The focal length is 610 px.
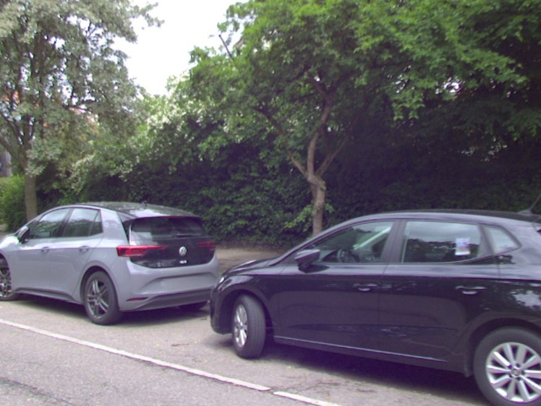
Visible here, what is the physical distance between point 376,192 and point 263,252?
3347 mm

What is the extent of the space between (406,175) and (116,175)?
891 cm

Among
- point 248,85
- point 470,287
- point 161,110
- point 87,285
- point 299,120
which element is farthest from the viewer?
point 161,110

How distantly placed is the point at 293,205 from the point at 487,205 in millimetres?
4473

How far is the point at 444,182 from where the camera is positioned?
468 inches

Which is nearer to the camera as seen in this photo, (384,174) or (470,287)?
(470,287)

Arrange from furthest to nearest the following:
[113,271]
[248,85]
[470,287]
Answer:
[248,85]
[113,271]
[470,287]

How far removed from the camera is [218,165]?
15119mm

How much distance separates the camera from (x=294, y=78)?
8959 mm

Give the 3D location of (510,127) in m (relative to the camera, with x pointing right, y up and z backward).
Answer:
(3.73, 1.15, -9.71)

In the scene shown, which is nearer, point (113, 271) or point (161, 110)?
point (113, 271)

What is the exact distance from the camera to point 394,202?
40.6ft

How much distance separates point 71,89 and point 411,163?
301 inches

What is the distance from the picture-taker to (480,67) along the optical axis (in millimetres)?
8910

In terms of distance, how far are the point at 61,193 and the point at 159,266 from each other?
14.2 meters

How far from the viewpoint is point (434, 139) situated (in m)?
12.2

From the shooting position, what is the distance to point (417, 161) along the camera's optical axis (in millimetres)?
12193

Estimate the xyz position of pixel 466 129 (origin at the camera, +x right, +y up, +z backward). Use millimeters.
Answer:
(3422, 1263, -10856)

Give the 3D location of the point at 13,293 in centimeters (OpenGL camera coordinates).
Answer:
(-423, -145, -971)

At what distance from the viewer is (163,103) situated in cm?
1648

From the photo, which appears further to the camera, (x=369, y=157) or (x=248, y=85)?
(x=369, y=157)

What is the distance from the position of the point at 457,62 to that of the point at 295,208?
858 cm

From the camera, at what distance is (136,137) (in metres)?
14.8
